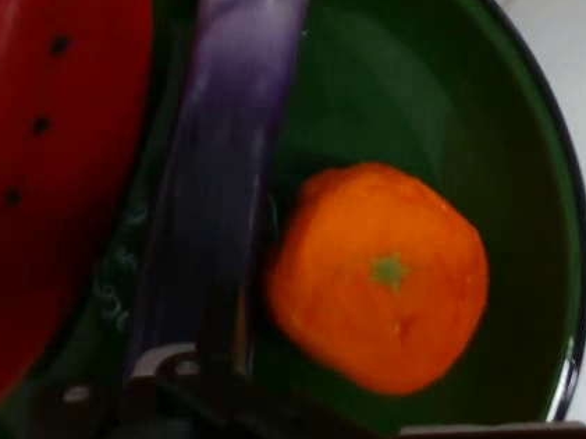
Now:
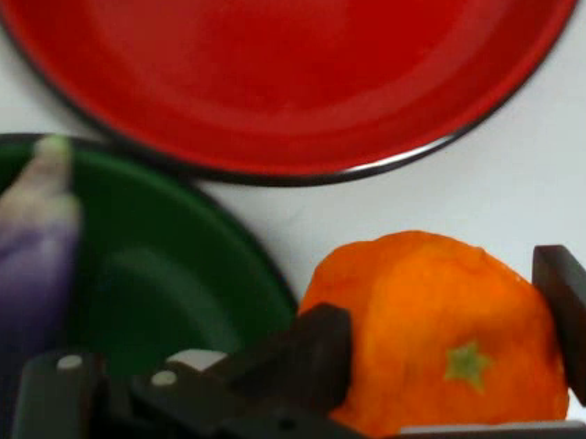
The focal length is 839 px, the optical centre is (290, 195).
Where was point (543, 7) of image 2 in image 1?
out of view
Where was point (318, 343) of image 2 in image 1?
moved
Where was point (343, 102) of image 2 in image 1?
out of view
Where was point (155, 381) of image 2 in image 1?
on the gripper
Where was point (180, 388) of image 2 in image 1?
on the gripper
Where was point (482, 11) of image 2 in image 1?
out of view
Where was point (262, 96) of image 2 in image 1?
out of view
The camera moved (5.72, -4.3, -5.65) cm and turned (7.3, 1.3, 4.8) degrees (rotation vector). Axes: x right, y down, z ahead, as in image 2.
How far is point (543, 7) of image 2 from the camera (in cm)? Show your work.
Same point in image 1: out of view, so can't triangulate
Depth ≈ 31.1 cm
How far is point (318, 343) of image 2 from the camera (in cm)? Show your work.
Same point in image 1: it moved, so can't triangulate
Depth ≈ 15.7 cm
